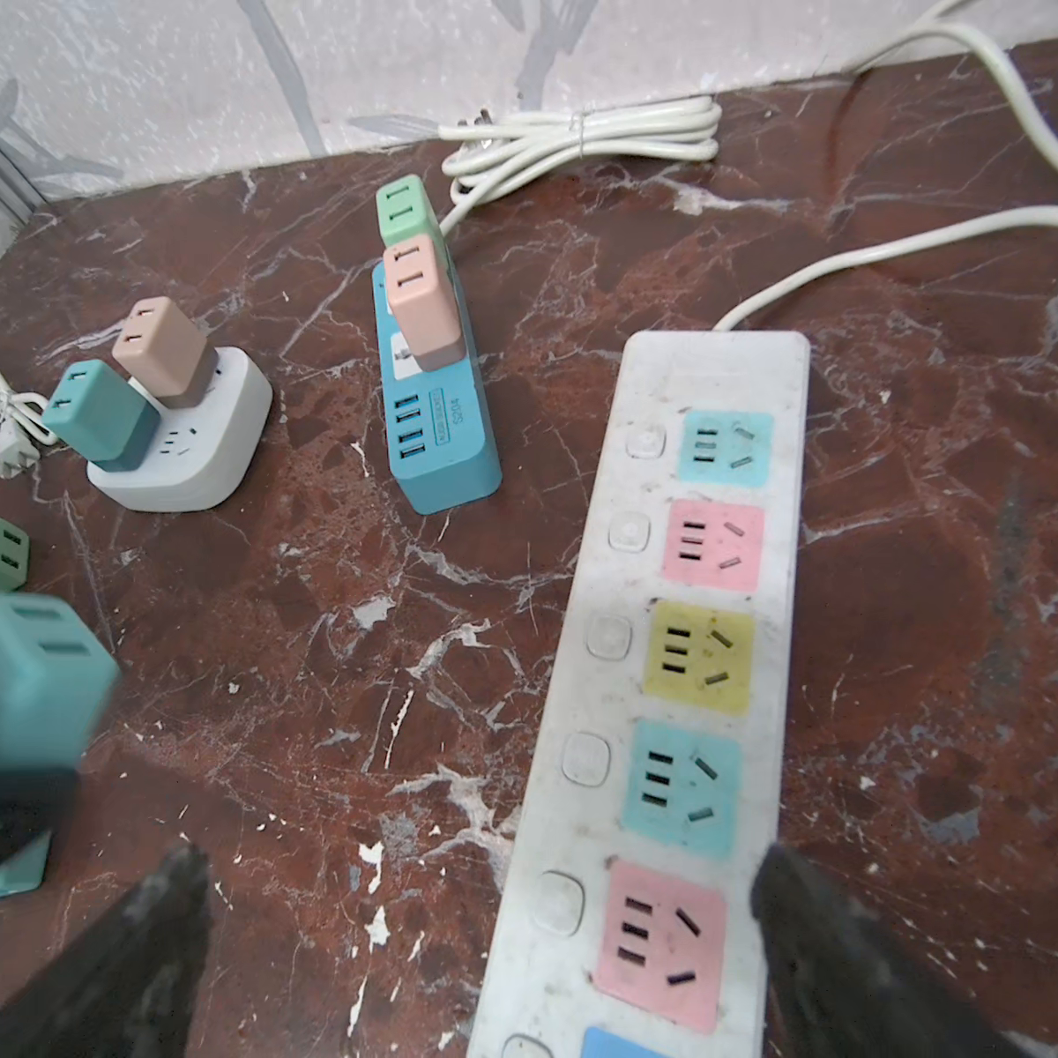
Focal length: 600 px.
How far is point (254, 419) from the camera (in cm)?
36.5
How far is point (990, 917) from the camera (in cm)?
18.2
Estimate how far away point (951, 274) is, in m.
0.287
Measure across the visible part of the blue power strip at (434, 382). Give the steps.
Real size ≈ 5.3 cm
Opposite edges: (382, 393), (480, 374)
Size in pixels = √((480 - 382)² + (393 - 374)²) = 100 px
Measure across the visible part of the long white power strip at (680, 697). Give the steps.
Real size ≈ 7.9 cm
Opposite edges: (549, 689), (785, 705)
Size in pixels = √((785 - 549)² + (705 - 689)²) = 237 px
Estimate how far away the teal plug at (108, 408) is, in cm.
31.5
